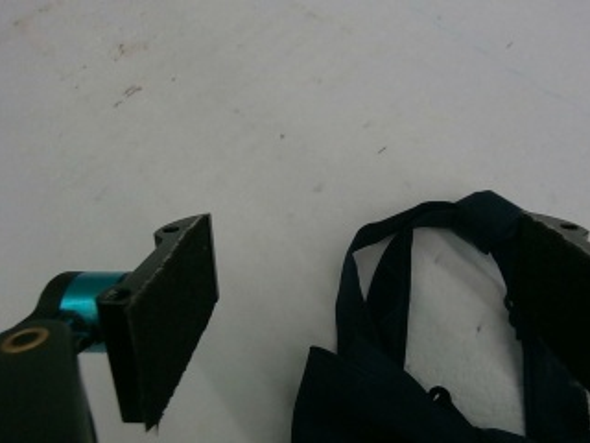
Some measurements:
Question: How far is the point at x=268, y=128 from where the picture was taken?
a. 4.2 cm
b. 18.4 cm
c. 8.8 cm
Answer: b

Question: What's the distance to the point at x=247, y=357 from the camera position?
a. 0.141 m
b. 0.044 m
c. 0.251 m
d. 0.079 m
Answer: a

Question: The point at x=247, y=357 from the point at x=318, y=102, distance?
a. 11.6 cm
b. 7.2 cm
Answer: a

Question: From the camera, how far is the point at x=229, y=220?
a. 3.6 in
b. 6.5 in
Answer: b

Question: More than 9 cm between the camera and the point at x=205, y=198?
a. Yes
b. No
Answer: a

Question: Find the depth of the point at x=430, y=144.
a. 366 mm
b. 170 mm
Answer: b

